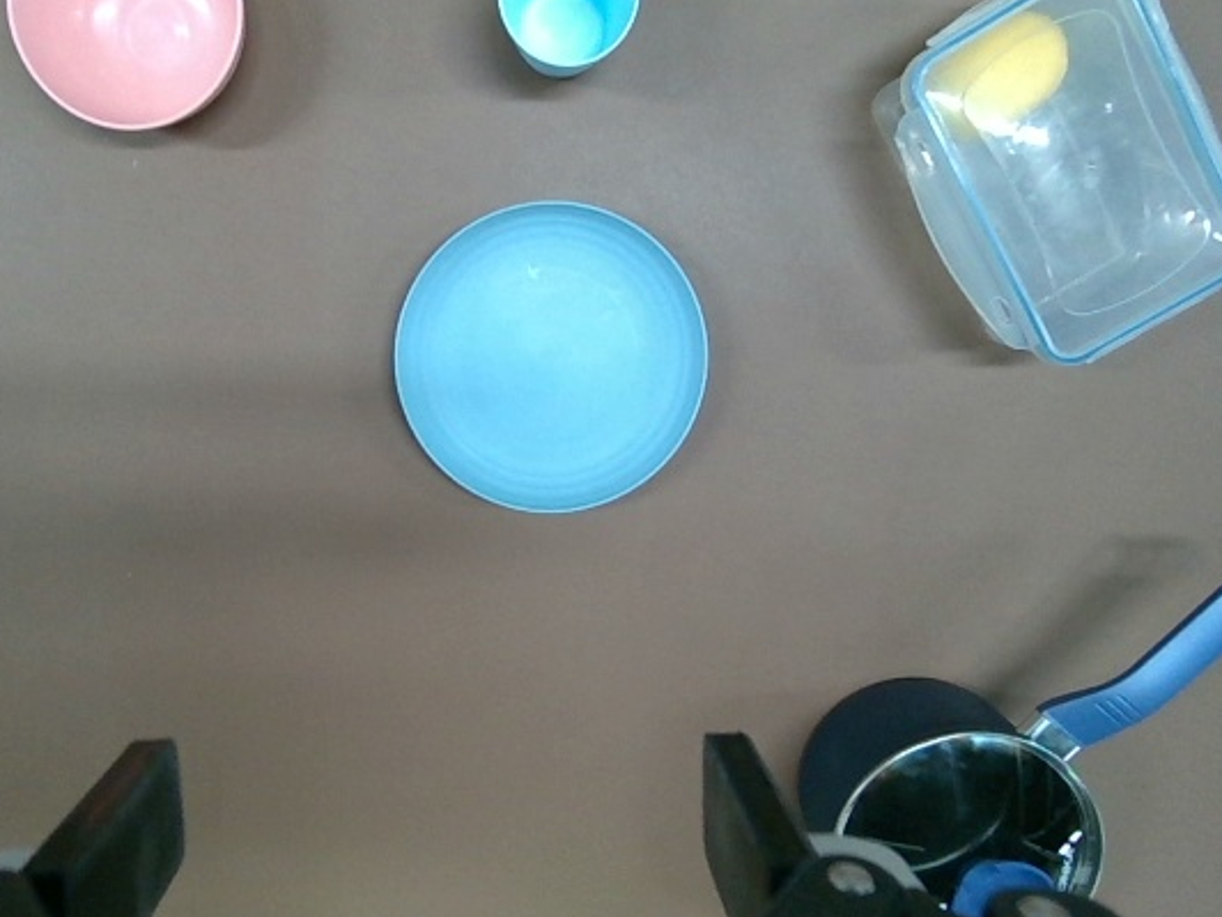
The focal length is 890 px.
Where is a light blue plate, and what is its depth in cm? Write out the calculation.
Position in the image: (552, 355)
Edge pixels: (393, 358), (708, 358)
Size in pixels = 708 - 393 = 315 px
True size ≈ 20.5 cm
Depth = focal length * true size / size in pixels = 890 * 20.5 / 315 = 57.9 cm
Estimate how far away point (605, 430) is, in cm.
59.3
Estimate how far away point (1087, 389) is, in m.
0.59
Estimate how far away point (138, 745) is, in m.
0.14
